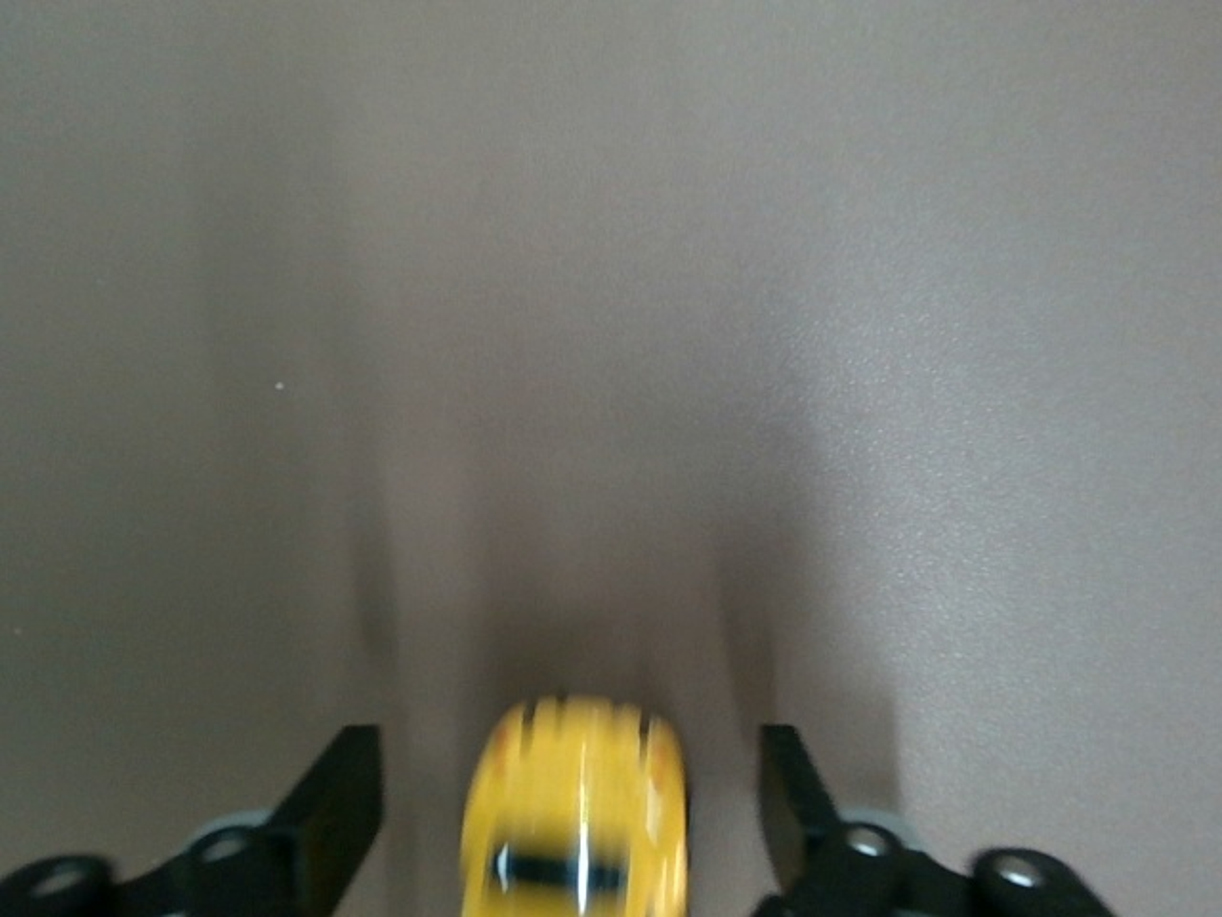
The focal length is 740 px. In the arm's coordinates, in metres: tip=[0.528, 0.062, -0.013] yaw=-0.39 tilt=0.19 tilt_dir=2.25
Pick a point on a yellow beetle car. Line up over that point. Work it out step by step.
Yellow beetle car: at (575, 820)
Spot straight below the gripper: (570, 746)
Gap right in the picture ≈ 0.007 m
Gap up in the picture ≈ -0.004 m
Picture right, in the arm's axes = (cos(yaw), sin(yaw)) = (cos(-0.39), sin(-0.39)) = (0.925, -0.380)
Picture up, in the arm's axes = (-sin(yaw), cos(yaw)) = (0.380, 0.925)
Move = gap right × picture right + gap up × picture up = 0.007 × (0.925, -0.380) + (-0.004) × (0.380, 0.925) = (0.005, -0.006) m
Target = tip + move = (0.528, 0.062) + (0.005, -0.006) = (0.533, 0.056) m
Length of the move = √(0.005² + (-0.006)²) = 0.008 m
Lined up to begin with (within 0.02 m)? 0.008 < 0.02, so yes
